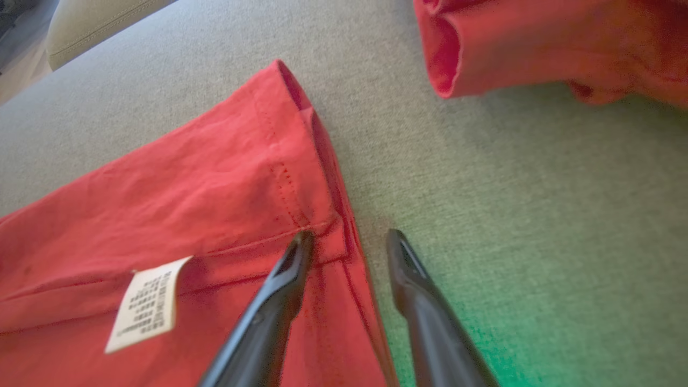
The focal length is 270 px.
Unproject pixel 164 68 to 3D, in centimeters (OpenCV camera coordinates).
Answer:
(-12.9, -10.5, 18.6)

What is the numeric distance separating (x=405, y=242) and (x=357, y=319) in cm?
3.3

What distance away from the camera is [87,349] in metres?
0.12

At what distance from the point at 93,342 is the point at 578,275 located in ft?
0.67

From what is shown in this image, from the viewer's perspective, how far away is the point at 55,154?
0.19 meters

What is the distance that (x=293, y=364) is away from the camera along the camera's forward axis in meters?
0.10

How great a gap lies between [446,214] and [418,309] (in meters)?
0.04

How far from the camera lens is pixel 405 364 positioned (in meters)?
0.09

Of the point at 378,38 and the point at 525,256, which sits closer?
the point at 525,256

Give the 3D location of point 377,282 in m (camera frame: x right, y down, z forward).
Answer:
(0.012, 0.026, 0.099)

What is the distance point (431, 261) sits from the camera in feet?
0.31

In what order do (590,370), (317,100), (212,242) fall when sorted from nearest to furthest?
(590,370) → (212,242) → (317,100)

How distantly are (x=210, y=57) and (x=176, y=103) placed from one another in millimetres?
39

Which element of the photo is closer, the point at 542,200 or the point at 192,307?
the point at 542,200

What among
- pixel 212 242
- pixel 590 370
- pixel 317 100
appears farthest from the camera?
pixel 317 100

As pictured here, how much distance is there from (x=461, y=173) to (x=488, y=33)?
4.6 centimetres

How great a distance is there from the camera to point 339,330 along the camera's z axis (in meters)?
0.10

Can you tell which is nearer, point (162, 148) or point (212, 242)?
point (212, 242)

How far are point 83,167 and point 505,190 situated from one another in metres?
0.25

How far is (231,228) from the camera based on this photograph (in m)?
0.11

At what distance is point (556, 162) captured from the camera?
9.3cm

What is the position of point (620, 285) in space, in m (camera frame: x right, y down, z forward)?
(0.087, 0.022, 0.079)

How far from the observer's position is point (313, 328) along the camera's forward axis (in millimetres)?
98
